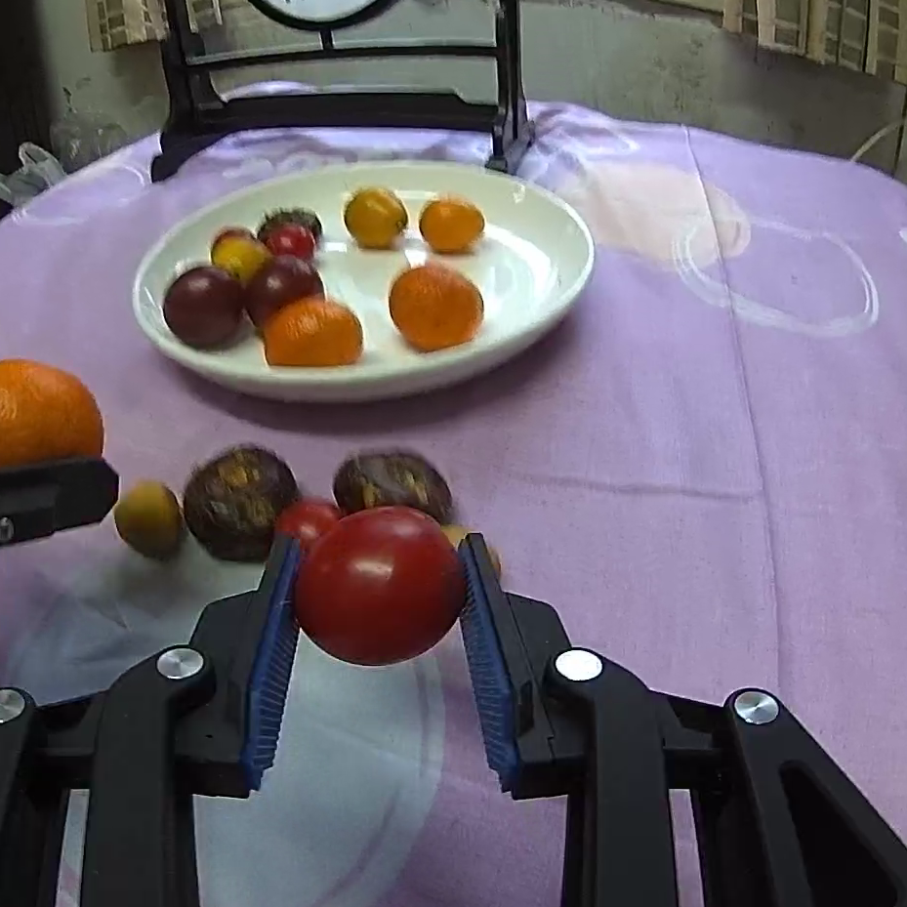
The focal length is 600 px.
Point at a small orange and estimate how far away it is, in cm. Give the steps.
Position in the image: (434, 305)
Endpoints: (392, 319), (479, 292)
Size in pixels = sqrt((479 - 392)^2 + (319 - 292)^2) = 91 px
Actual size: about 4.1 cm
Depth = focal length * actual size / size in pixels = 600 * 4.1 / 91 = 27.0 cm
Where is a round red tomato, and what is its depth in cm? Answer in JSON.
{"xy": [380, 587], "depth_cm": 9.9}
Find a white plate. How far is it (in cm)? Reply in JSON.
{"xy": [532, 261], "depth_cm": 33.6}
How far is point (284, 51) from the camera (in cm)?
50.0
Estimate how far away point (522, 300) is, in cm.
31.0
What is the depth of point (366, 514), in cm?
11.0
